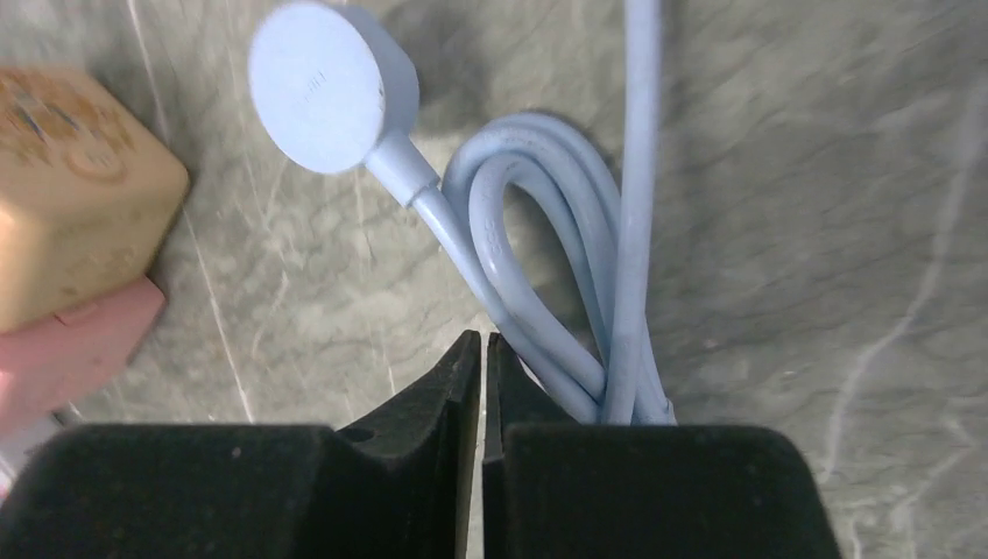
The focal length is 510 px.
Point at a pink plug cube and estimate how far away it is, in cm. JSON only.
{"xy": [63, 355], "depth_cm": 16.9}
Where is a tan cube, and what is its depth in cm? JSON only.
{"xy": [93, 181], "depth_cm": 14.6}
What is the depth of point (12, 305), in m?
0.148
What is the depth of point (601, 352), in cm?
13.6
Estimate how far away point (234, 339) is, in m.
0.202
